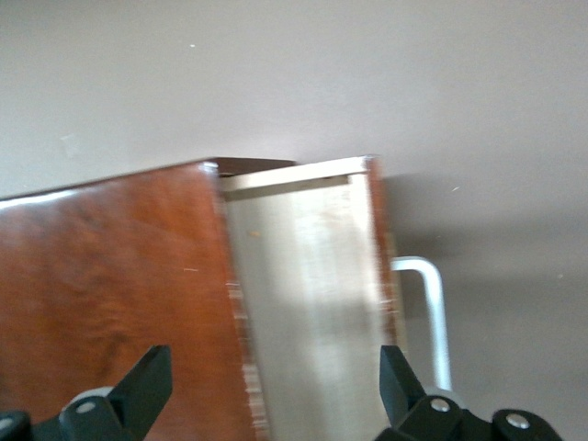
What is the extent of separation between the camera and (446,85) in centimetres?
37.2

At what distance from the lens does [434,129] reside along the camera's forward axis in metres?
0.381

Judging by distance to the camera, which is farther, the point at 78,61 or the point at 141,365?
the point at 78,61

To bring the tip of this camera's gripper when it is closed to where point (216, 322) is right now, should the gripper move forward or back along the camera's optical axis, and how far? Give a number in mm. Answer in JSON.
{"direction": "forward", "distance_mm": 78}

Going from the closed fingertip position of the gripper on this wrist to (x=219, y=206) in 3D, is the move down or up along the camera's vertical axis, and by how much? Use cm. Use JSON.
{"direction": "up", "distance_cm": 7.4}

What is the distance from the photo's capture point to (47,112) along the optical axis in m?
0.497

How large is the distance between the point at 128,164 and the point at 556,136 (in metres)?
0.505

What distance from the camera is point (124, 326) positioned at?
26.2 cm

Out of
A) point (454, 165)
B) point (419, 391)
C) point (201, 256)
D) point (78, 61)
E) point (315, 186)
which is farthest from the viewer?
point (78, 61)

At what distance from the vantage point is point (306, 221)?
261mm

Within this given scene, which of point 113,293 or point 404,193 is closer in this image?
point 113,293

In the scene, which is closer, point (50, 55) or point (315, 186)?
point (315, 186)

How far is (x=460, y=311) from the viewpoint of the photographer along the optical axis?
15.98 inches

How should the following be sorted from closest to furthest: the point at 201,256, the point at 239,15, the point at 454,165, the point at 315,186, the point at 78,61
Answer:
the point at 201,256 < the point at 315,186 < the point at 454,165 < the point at 239,15 < the point at 78,61

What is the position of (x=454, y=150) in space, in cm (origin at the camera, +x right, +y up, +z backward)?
(16.9, 8.0, -38.0)

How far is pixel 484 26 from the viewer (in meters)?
0.356

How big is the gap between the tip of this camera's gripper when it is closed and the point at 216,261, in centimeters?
9.1

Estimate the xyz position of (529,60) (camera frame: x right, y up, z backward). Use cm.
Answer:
(23.1, 16.3, -35.1)

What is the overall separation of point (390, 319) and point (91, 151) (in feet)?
1.498

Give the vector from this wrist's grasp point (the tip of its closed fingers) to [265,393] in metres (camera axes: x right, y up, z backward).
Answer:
(-0.014, -0.065, -0.102)

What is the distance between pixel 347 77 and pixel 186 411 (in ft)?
1.172

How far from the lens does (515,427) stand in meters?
0.093

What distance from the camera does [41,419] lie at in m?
0.298

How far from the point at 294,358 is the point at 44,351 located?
203mm

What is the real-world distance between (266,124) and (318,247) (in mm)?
218

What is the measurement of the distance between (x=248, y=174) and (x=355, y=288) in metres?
0.116

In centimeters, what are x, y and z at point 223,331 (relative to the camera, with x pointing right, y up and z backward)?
(-5.0, -7.3, -24.2)
